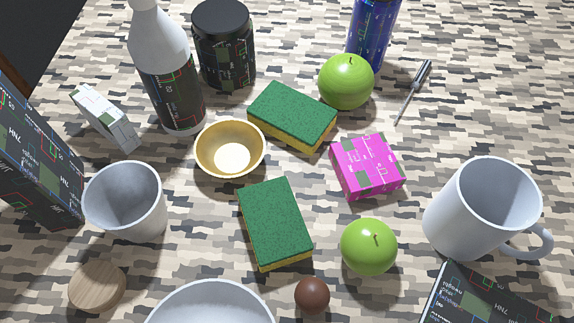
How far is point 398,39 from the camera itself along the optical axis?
650 mm

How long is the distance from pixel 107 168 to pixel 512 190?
459mm

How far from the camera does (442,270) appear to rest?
0.426m

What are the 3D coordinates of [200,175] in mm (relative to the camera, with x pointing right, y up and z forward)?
(-119, -20, 495)

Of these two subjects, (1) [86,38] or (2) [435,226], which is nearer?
(2) [435,226]

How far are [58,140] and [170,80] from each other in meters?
0.157

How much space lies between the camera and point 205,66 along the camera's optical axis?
0.539 meters

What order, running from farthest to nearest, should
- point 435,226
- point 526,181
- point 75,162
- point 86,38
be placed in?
1. point 86,38
2. point 75,162
3. point 435,226
4. point 526,181

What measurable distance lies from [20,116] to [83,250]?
172 mm

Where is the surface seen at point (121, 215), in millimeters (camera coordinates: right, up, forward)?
(-209, -67, 453)

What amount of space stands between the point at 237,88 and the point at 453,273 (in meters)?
0.396

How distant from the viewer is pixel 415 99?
575 millimetres

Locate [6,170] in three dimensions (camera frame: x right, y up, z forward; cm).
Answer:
(-26.0, -0.8, 33.3)

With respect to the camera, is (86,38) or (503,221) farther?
(86,38)

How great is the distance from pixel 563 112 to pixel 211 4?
56.6 cm

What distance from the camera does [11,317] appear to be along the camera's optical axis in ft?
1.301

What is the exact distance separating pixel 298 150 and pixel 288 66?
172 millimetres

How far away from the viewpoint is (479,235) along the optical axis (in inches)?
14.72

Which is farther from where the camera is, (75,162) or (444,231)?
(75,162)

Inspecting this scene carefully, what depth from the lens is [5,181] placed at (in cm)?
34.5

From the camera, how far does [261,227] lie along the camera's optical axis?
424 mm

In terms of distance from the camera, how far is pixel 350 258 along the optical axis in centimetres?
39.6

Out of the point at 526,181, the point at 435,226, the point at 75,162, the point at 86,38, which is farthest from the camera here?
the point at 86,38
